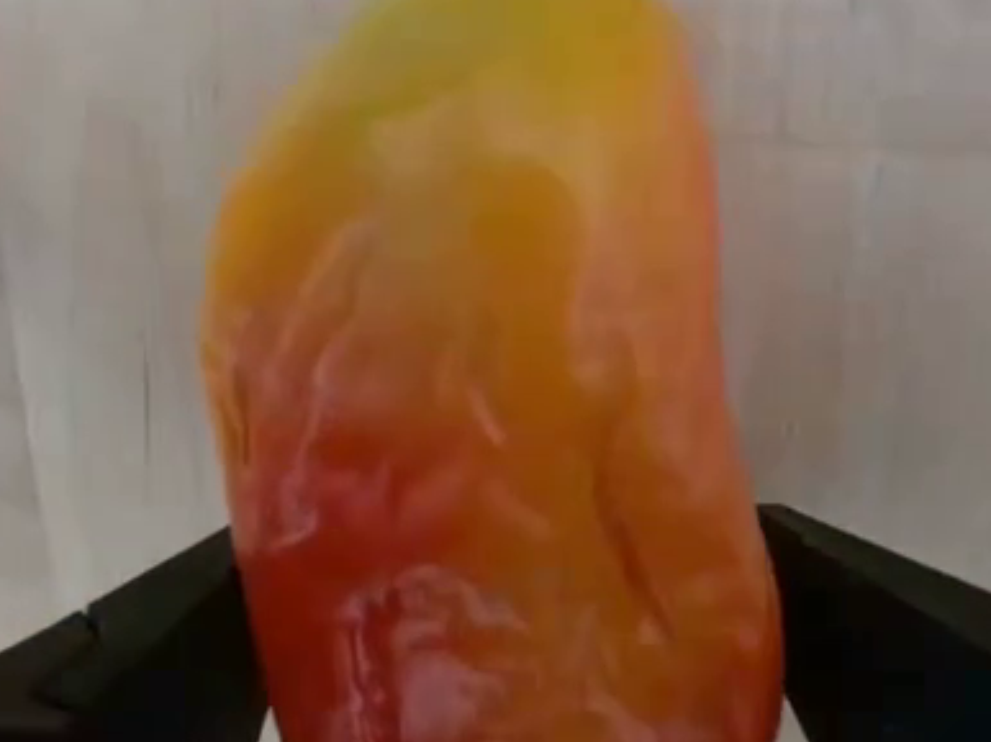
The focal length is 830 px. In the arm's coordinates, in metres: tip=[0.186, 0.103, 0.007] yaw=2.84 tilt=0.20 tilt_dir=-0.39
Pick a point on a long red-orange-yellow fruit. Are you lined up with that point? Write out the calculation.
Long red-orange-yellow fruit: pixel (483, 419)
Spot straight below the gripper: (513, 539)
Offset right in the picture ≈ 0.000 m
Offset up in the picture ≈ 0.028 m
Picture right, in the arm's axes = (cos(yaw), sin(yaw)) = (cos(2.84), sin(2.84)) = (-0.955, 0.297)
Picture up, in the arm's axes = (-sin(yaw), cos(yaw)) = (-0.297, -0.955)
Move = offset right × picture right + offset up × picture up = 0.000 × (-0.955, 0.297) + 0.028 × (-0.297, -0.955) = (-0.008, -0.027) m
Target = tip + move = (0.186, 0.103) + (-0.008, -0.027) = (0.178, 0.076) m
Distance to move = √((-0.008)² + (-0.027)²) = 0.028 m
Lined up (within 0.02 m)? 0.028 ≥ 0.02, so no
